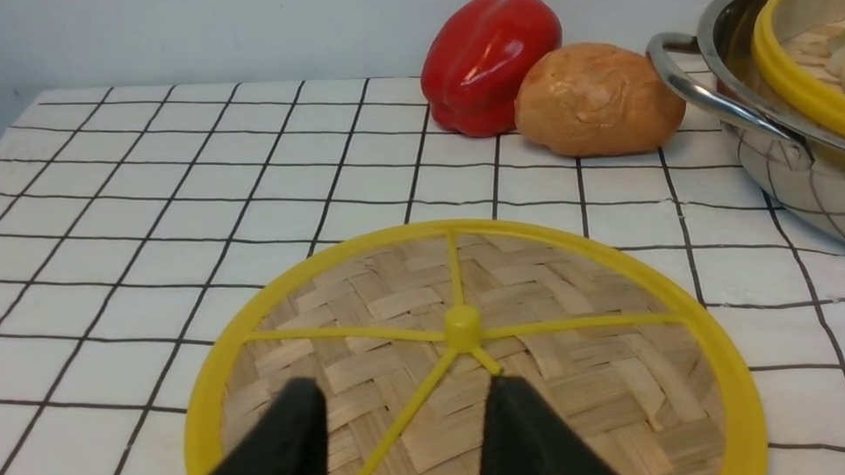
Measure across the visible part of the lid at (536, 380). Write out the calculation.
Physical size ≈ 21.3 cm
Opposite edges: (196, 382), (750, 380)
Size in the image = sqrt((750 - 196)^2 + (382 - 380)^2) = 554 px
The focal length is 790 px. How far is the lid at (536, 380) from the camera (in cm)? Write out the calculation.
Distance from the camera = focal length * physical size / size in the image = 790 * 21.3 / 554 = 30.4 cm
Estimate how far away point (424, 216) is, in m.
0.43
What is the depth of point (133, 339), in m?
0.37
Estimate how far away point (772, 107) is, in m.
0.36
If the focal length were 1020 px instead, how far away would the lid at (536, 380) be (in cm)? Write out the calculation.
Distance from the camera = focal length * physical size / size in the image = 1020 * 21.3 / 554 = 39.2 cm
